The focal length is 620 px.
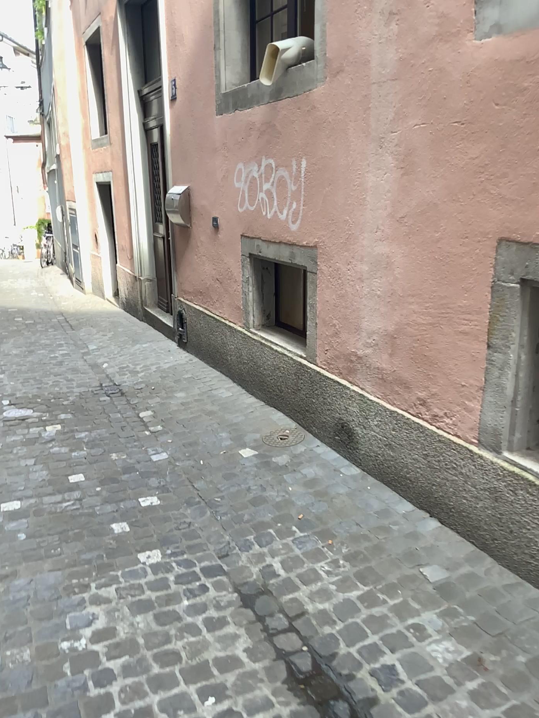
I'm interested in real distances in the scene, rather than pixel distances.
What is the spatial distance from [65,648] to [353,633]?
0.94 metres

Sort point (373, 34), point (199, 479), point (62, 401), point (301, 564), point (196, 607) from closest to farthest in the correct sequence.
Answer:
point (196, 607) < point (301, 564) < point (373, 34) < point (199, 479) < point (62, 401)

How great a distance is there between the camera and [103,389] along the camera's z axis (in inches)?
187

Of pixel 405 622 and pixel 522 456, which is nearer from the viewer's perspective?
pixel 405 622

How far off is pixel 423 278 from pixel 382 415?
74cm

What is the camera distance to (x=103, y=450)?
3.59 m

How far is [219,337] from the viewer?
478cm

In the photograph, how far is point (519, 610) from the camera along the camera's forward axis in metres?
2.08

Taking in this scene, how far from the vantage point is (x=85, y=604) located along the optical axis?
2210 millimetres

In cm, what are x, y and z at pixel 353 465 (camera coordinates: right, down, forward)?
(43, 55, 319)

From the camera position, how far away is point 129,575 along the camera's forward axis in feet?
7.85

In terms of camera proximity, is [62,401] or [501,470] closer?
[501,470]

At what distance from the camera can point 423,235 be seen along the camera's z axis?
2.52 metres

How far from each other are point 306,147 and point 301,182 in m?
0.19

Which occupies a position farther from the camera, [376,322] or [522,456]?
[376,322]

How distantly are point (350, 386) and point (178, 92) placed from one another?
10.0 ft

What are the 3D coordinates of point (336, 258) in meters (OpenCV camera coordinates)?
(0.34, -0.52, 3.17)

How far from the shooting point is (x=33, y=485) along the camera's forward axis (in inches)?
124

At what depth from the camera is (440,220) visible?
7.93ft

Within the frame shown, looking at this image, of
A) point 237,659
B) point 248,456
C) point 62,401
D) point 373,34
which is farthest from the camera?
point 62,401

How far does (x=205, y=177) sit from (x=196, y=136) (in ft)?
1.16

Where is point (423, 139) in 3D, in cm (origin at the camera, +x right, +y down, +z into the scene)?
(61, -87, 244)

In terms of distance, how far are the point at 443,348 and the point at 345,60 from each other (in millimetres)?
1436
